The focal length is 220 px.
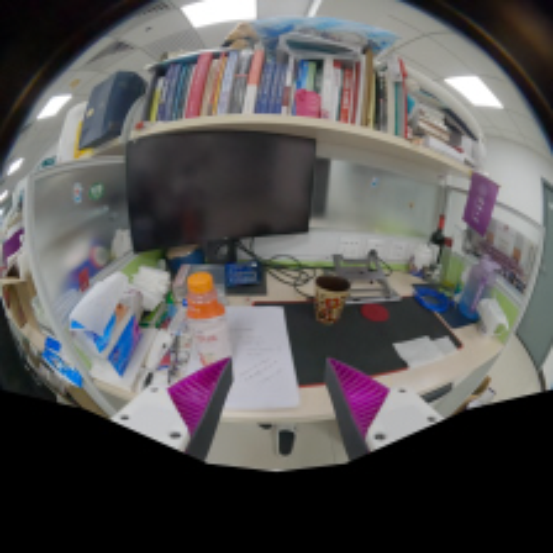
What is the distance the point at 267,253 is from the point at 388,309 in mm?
478

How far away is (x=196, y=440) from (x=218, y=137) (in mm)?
630

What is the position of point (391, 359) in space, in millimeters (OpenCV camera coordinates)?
(262, 194, 422)

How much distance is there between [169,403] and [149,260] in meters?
0.700

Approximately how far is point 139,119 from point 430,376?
1.018 meters

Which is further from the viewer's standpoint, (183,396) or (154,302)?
(154,302)

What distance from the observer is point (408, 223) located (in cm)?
78.0

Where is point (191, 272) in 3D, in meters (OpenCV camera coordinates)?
(-0.283, -0.008, 0.667)

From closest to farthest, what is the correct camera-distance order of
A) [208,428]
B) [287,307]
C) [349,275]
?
1. [208,428]
2. [287,307]
3. [349,275]

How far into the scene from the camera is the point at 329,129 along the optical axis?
441mm

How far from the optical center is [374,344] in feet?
1.546

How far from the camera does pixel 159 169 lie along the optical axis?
469 mm

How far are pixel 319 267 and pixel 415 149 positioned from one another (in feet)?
1.841

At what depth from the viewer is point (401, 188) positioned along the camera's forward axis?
0.714m

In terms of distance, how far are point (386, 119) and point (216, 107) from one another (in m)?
0.448

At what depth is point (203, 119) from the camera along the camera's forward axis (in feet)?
1.354

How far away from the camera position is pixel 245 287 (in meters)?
0.683

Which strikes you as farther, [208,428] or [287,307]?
[287,307]

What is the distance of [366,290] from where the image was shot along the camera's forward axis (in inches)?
27.57

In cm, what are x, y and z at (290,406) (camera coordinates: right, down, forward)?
(2.2, 23.3, 33.3)

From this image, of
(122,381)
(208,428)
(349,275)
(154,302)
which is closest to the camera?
(208,428)

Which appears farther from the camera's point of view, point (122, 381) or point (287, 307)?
point (287, 307)

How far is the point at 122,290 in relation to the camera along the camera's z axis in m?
0.362
